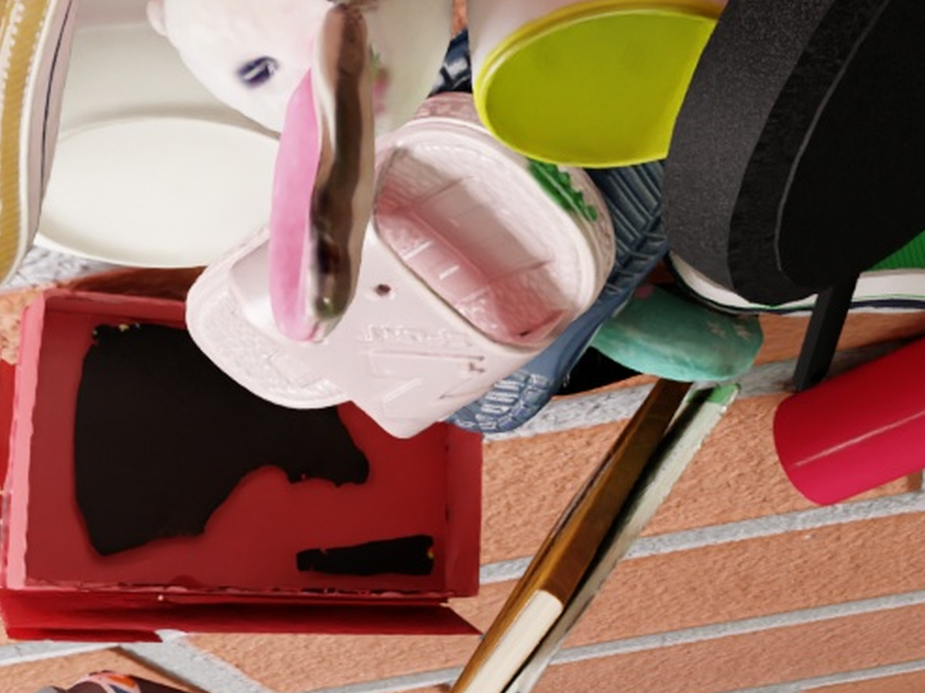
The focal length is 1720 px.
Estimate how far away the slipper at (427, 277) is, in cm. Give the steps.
Opposite edges: (262, 398), (567, 166)
True size parallel to the image plane ≈ 13.6 cm
Apparent size = √((567 - 262)² + (398 - 166)²) = 383 px
Distance from the camera = focal length × true size / apparent size = 1720 × 13.6 / 383 = 61.1 cm
